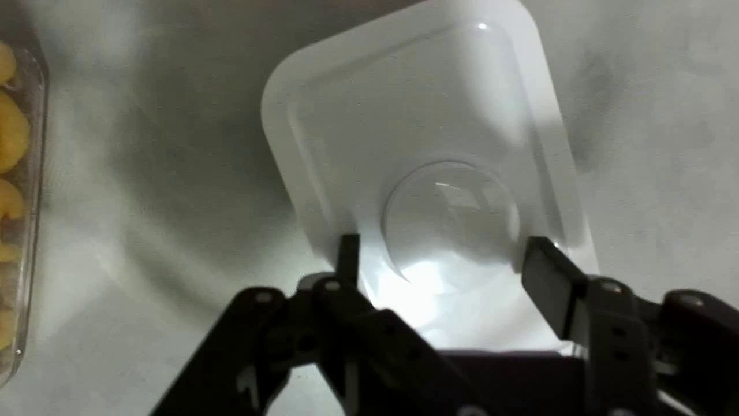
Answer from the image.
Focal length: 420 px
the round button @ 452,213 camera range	17cm
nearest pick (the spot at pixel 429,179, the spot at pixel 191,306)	the spot at pixel 429,179
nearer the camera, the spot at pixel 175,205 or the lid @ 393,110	the lid @ 393,110
